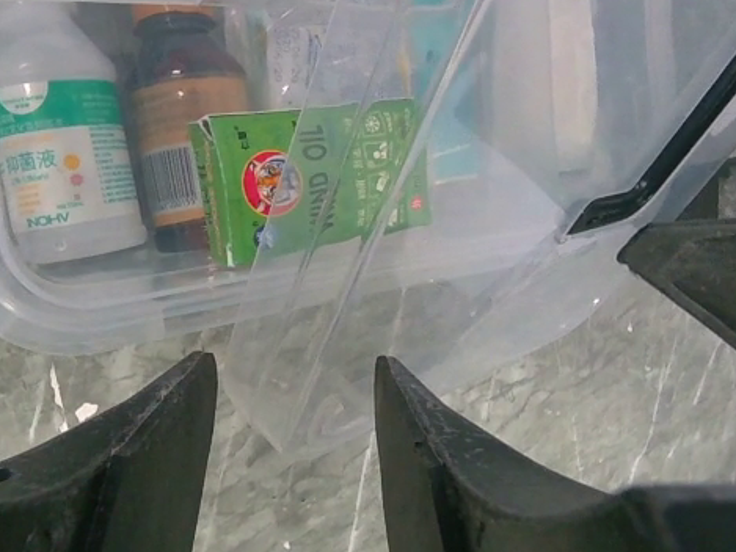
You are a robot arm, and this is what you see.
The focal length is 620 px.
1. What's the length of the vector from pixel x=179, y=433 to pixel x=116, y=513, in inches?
approx. 1.2 in
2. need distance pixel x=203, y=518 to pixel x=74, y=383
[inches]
approx. 3.3 in
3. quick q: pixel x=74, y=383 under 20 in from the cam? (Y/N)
Y
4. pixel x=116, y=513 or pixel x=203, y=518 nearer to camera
pixel x=116, y=513
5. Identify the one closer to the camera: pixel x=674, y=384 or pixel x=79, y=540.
pixel x=79, y=540
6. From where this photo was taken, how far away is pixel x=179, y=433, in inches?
approx. 3.9 in
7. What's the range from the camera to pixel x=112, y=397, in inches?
approx. 9.5 in
